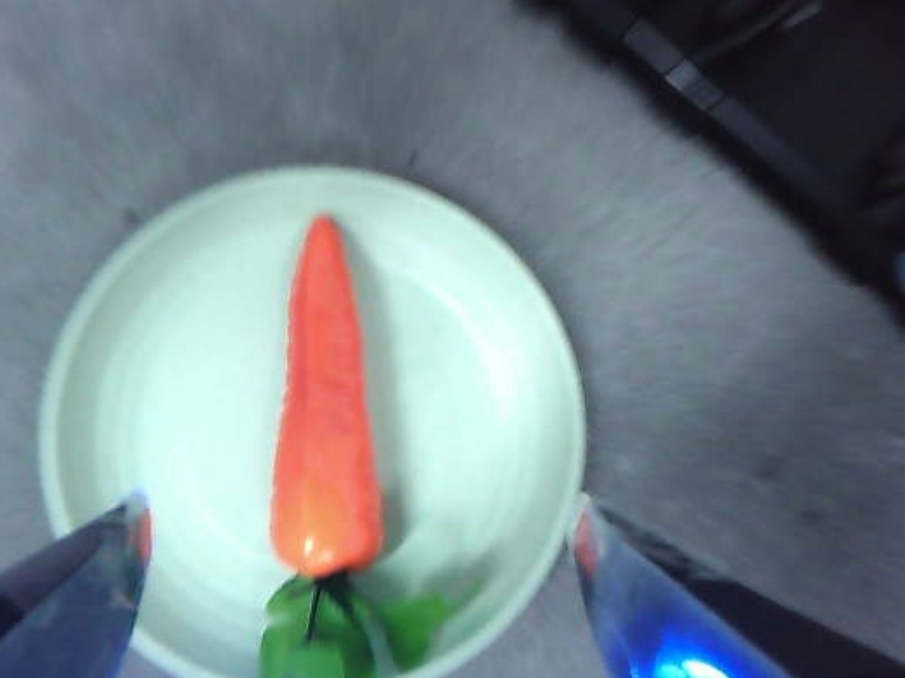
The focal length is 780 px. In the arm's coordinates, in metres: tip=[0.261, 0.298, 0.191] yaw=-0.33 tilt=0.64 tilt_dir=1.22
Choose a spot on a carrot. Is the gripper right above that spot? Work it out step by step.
Carrot: pixel (326, 405)
Going straight down, the gripper lands at: (353, 552)
Error right in the picture ≈ -0.011 m
Error up in the picture ≈ 0.049 m
Picture right, in the arm's axes = (cos(yaw), sin(yaw)) = (cos(-0.33), sin(-0.33)) = (0.946, -0.324)
Picture up, in the arm's axes = (-sin(yaw), cos(yaw)) = (0.324, 0.946)
Move = error right × picture right + error up × picture up = -0.011 × (0.946, -0.324) + 0.049 × (0.324, 0.946) = (0.005, 0.050) m
Target = tip + move = (0.261, 0.298) + (0.005, 0.050) = (0.266, 0.348) m
Length of the move = √(0.005² + 0.050²) = 0.050 m
Lined up (within 0.02 m)? 0.050 ≥ 0.02, so no
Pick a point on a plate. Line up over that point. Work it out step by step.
Plate: pixel (180, 372)
Going straight down, the gripper lands at: (353, 552)
Error right in the picture ≈ -0.070 m
Error up in the picture ≈ 0.070 m
Picture right, in the arm's axes = (cos(yaw), sin(yaw)) = (cos(-0.33), sin(-0.33)) = (0.946, -0.324)
Picture up, in the arm's axes = (-sin(yaw), cos(yaw)) = (0.324, 0.946)
Move = error right × picture right + error up × picture up = -0.070 × (0.946, -0.324) + 0.070 × (0.324, 0.946) = (-0.044, 0.089) m
Target = tip + move = (0.261, 0.298) + (-0.044, 0.089) = (0.217, 0.387) m
Length of the move = √((-0.044)² + 0.089²) = 0.099 m
Already lined up (within 0.02 m)? 0.099 ≥ 0.02, so no
